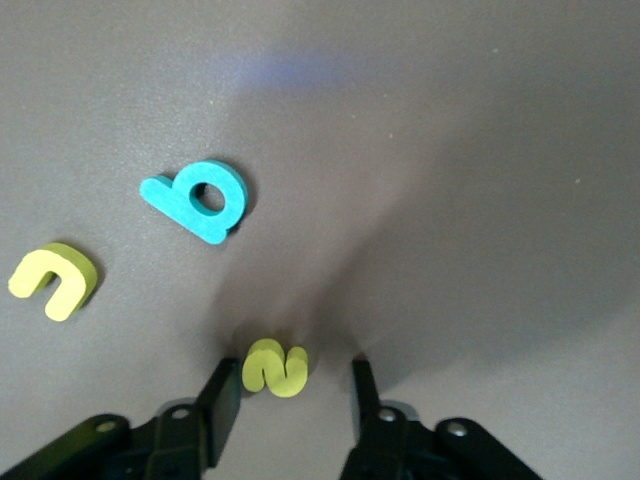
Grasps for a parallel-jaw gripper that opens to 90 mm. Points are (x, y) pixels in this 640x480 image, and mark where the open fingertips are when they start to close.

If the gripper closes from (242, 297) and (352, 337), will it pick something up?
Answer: No

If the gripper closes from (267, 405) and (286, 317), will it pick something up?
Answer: Yes

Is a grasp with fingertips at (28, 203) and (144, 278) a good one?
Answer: No

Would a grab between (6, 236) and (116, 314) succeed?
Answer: Yes

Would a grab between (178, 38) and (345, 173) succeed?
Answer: No

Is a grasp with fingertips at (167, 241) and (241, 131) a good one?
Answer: Yes

